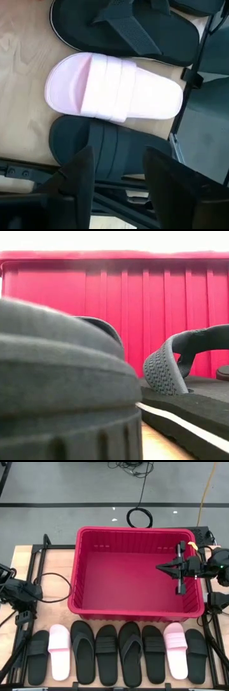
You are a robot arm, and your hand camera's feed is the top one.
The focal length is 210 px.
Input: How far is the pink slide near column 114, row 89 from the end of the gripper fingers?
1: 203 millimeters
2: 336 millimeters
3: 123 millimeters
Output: 1
